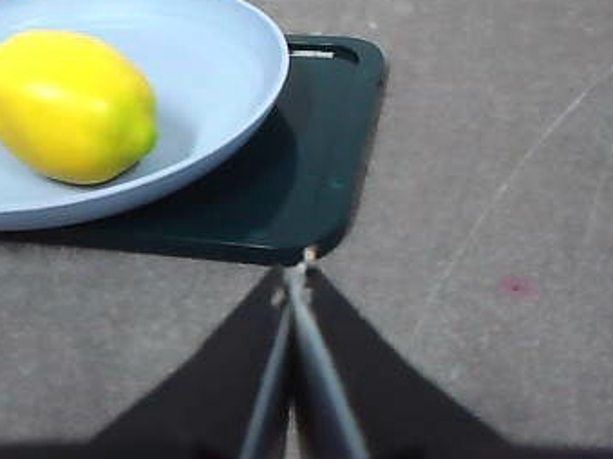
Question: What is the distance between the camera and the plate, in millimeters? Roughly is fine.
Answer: 402 mm

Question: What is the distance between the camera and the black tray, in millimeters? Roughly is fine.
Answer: 340 mm

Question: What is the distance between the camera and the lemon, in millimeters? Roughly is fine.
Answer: 307 mm

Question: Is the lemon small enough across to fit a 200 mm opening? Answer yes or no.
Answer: yes

